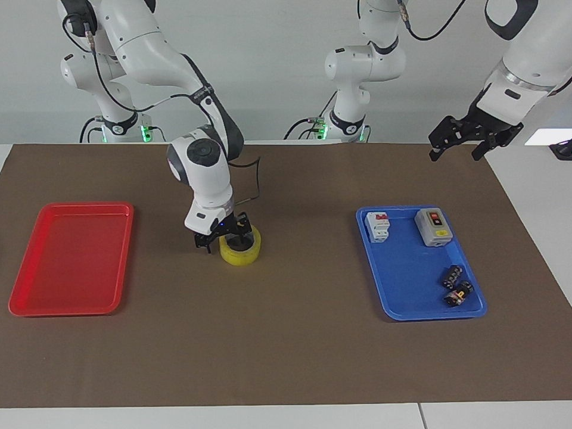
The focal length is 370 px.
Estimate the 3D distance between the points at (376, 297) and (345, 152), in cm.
51.3
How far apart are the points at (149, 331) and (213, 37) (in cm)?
127.3
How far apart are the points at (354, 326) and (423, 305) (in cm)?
19.3
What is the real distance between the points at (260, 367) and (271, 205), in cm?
46.5
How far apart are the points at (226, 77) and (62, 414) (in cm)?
148.7
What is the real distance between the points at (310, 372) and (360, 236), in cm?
40.2
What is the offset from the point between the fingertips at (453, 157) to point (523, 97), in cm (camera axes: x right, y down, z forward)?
-1.6, -5.7, -20.3
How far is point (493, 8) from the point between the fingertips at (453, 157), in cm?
27.3
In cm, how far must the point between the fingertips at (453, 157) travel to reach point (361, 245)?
34.8
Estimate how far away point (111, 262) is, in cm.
97.1
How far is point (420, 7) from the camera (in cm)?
151.9
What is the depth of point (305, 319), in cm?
89.6
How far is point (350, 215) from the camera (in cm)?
107.8
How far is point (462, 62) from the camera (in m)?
1.739
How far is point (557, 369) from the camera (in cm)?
84.4
